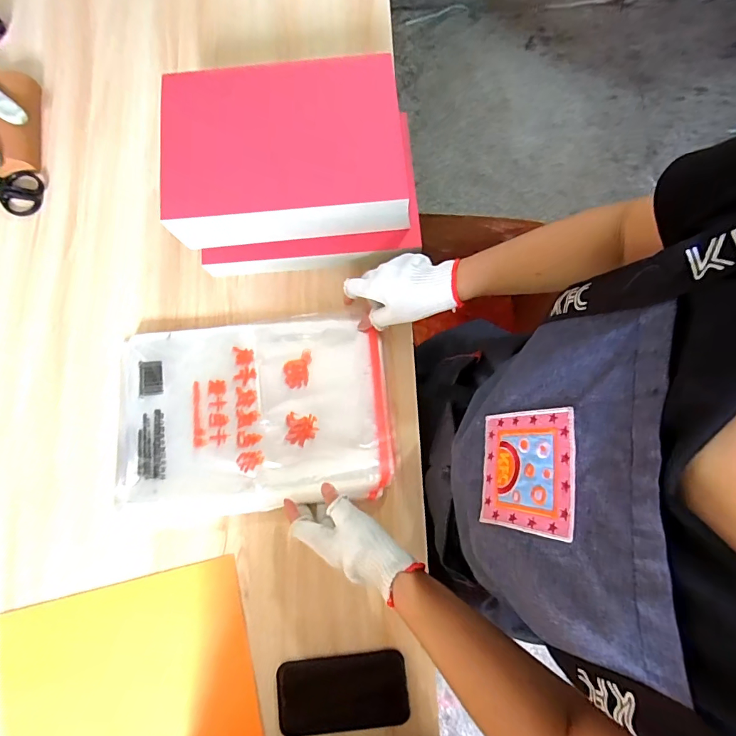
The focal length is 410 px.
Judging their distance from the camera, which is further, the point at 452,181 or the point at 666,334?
the point at 452,181

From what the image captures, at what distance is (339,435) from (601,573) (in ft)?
1.169

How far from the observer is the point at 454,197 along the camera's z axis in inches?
60.08

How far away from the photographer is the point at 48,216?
0.619 meters

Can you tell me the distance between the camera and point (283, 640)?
0.502 metres

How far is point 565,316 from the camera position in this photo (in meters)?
0.298

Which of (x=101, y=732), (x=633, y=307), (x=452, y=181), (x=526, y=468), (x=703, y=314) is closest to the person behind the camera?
(x=703, y=314)

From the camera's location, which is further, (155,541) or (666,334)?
(155,541)

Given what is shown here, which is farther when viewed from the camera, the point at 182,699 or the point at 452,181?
the point at 452,181

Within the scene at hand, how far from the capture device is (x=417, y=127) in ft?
5.157

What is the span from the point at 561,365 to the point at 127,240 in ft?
2.168

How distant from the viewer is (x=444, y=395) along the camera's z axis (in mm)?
468

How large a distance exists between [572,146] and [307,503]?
5.569ft

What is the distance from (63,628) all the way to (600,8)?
8.813ft

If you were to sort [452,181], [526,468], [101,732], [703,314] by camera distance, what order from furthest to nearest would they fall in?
1. [452,181]
2. [101,732]
3. [526,468]
4. [703,314]

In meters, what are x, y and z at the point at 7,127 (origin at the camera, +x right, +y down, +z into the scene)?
(-0.523, -0.349, 0.598)

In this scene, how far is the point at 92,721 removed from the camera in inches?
17.94

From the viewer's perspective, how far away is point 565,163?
1.559 metres

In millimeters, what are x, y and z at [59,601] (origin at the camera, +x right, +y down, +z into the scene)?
(-381, 289, 509)

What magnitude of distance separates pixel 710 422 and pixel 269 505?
0.460 meters

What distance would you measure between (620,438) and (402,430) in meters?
0.338

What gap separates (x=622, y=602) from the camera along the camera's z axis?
20.7 cm

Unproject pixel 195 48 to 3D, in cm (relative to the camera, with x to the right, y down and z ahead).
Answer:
(-29.0, -53.6, 69.2)
